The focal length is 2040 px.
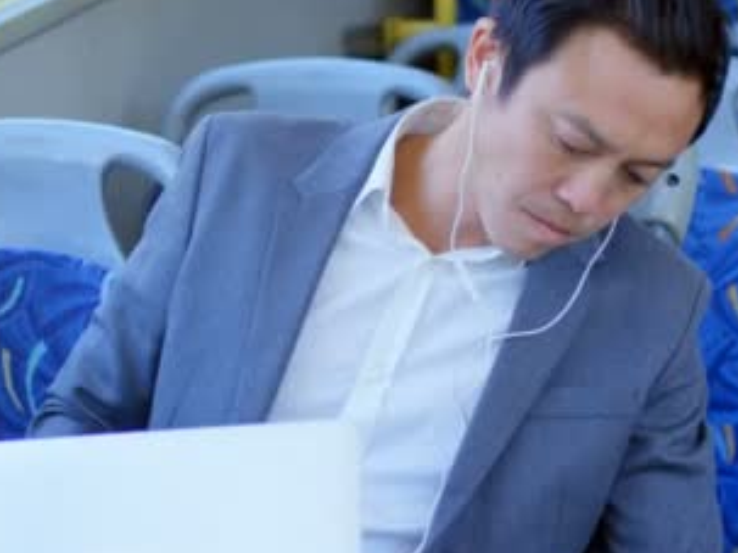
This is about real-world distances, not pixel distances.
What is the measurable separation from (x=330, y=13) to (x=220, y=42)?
0.45 meters

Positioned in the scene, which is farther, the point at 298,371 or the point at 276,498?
the point at 298,371

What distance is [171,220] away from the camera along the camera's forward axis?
1653 millimetres

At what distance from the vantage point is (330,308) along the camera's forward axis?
5.42 ft

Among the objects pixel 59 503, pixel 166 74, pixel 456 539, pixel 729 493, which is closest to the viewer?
pixel 59 503

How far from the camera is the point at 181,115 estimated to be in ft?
9.44

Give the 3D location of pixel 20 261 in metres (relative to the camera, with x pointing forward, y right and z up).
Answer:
(2.08, -0.36, 0.01)

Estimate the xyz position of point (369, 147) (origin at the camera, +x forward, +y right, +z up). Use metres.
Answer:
(1.67, 0.00, 0.11)

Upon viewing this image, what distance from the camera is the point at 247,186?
1.65 m

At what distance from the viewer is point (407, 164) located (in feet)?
5.58

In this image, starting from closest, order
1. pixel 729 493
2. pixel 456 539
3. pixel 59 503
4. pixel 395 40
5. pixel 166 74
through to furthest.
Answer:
pixel 59 503, pixel 456 539, pixel 729 493, pixel 166 74, pixel 395 40

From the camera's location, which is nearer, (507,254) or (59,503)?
(59,503)

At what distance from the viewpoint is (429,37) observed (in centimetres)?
345

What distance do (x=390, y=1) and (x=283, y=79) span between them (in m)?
1.20

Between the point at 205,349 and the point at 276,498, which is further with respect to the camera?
the point at 205,349

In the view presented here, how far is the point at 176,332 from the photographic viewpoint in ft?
5.28

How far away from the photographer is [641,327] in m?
1.60

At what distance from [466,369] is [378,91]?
3.61ft

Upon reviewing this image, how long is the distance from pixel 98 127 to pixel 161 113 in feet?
3.25

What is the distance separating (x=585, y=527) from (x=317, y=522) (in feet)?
1.89

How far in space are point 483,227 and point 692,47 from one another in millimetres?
256

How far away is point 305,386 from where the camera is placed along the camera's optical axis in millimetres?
1636

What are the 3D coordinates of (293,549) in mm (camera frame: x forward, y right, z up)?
(1051, -39, -140)
